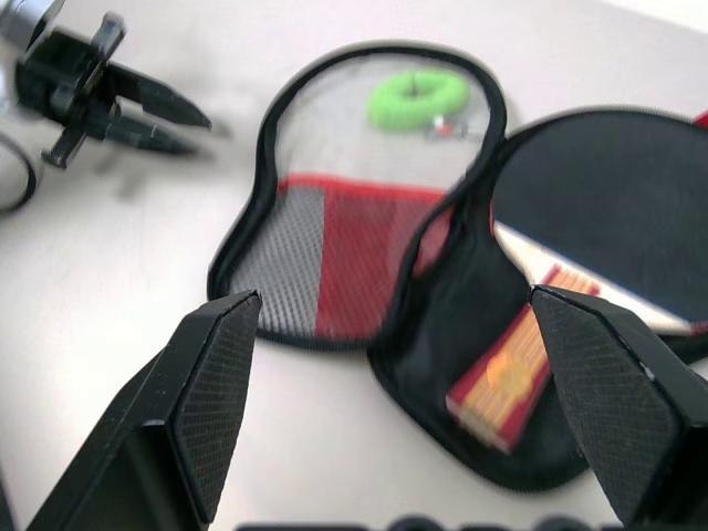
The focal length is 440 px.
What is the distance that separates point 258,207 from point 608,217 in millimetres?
211

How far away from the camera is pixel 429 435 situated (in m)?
0.20

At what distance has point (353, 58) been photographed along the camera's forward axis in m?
0.37

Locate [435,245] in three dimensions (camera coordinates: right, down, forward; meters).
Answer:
(0.050, -0.012, 0.250)

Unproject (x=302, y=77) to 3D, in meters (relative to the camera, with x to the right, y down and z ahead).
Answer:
(-0.038, -0.156, 0.360)

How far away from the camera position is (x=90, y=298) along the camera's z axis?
0.28 metres

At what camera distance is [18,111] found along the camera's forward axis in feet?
0.99

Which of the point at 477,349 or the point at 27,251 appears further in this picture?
the point at 27,251

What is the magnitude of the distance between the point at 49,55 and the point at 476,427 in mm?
336

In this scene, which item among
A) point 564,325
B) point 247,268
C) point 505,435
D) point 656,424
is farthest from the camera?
point 247,268

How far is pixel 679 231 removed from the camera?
235 mm

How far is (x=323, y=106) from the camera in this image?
34.3 cm

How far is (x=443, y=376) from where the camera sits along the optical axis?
208 mm

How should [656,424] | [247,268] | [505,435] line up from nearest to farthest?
[656,424]
[505,435]
[247,268]

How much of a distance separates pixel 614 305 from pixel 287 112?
0.31 metres

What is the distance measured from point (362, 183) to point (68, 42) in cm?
21.6

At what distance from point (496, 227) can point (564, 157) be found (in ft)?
0.24

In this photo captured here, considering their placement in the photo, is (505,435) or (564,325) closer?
(564,325)

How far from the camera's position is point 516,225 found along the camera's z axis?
0.24 metres

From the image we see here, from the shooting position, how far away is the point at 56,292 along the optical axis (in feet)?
0.92

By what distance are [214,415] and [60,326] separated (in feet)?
0.82

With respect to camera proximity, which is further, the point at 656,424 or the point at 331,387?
the point at 331,387

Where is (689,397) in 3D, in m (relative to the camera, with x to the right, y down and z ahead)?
(0.048, 0.019, 0.061)
